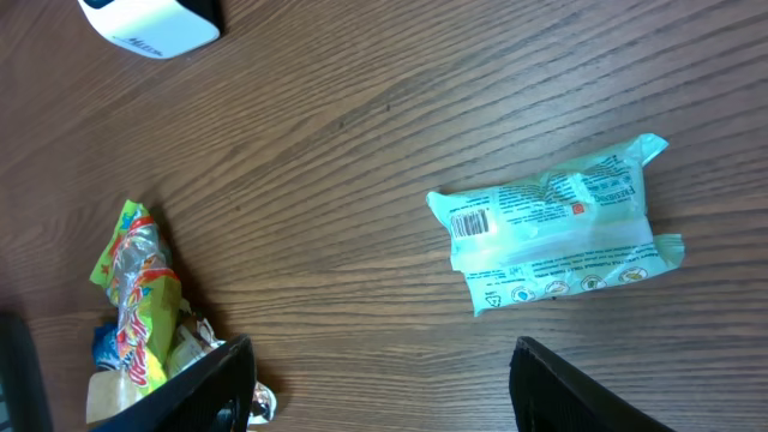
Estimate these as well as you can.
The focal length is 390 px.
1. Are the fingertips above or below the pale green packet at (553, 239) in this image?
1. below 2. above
1
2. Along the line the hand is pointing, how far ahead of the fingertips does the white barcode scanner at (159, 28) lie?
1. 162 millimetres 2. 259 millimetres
2
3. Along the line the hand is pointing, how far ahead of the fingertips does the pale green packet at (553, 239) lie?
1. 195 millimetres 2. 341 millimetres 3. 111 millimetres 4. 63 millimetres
3
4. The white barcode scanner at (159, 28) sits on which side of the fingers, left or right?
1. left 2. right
1
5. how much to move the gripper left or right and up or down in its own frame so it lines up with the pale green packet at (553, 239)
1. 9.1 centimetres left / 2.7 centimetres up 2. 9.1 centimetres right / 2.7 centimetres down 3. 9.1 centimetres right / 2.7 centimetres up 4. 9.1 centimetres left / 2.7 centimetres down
2
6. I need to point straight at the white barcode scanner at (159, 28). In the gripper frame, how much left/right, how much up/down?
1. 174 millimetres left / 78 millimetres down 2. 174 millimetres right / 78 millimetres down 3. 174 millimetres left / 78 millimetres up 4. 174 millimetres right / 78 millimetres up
3
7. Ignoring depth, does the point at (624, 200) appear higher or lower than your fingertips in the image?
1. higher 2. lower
1
